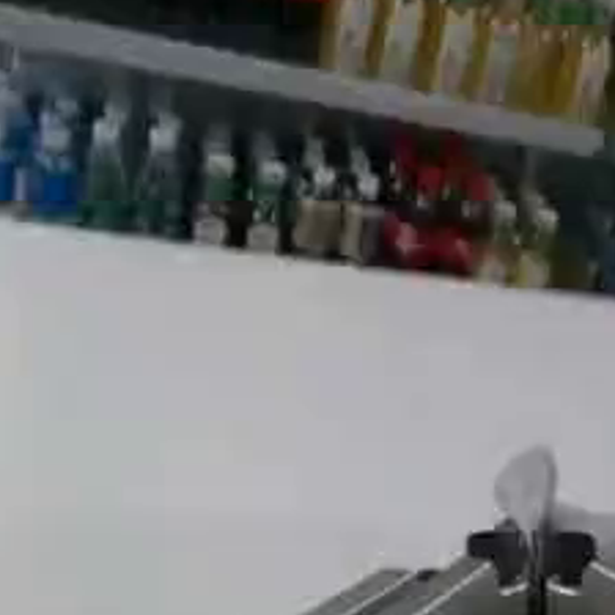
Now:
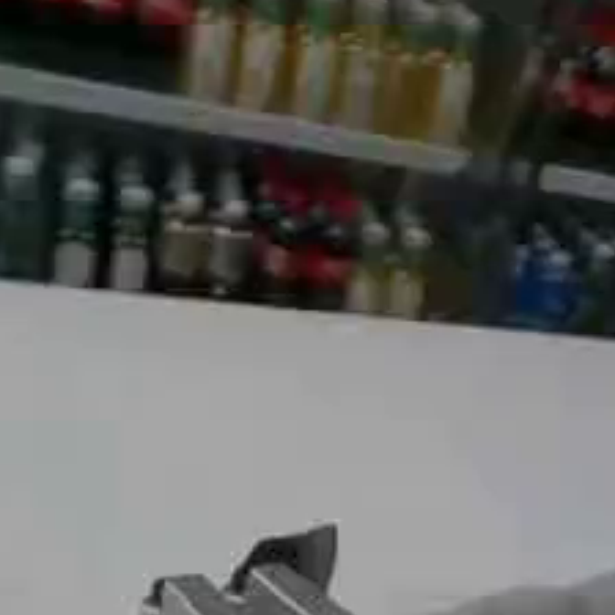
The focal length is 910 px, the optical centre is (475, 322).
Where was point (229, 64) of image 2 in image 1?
[370, 38]
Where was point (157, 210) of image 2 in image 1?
[292, 185]
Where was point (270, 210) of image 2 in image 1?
[400, 188]
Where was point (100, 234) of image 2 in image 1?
[236, 209]
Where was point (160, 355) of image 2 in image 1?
[399, 331]
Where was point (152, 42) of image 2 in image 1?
[296, 15]
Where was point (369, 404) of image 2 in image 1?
[612, 388]
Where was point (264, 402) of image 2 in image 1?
[512, 382]
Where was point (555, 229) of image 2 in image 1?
out of view
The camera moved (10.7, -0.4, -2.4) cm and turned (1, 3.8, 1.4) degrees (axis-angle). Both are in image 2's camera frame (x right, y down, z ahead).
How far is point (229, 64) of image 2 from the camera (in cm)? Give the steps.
In image 1: (370, 38)
Lens distortion: small
With the camera's turn undone = (370, 38) rotated by (-1, -3.8, -1.4) degrees = (302, 56)
Parallax in x = 302 - 229 = 73 px
Pixels from centre = 302 - 475 = -173 px
Depth = (focal length * move right - pixels from centre * move ahead) / parallax = (910 * 10.7 - (-173) * (-2.4)) / 73 = (9737 - 415.2) / 73 = 9321.8 / 73 = 127.7 cm
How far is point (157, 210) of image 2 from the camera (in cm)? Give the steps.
In image 1: (292, 185)
Lens distortion: small
With the camera's turn undone = (292, 185) rotated by (-1, -3.8, -1.4) degrees = (226, 204)
Parallax in x = 226 - 157 = 69 px
Pixels from centre = 226 - 475 = -249 px
Depth = (focal length * move right - pixels from centre * move ahead) / parallax = (910 * 10.7 - (-249) * (-2.4)) / 69 = (9737 - 597.6) / 69 = 9139.4 / 69 = 132.5 cm
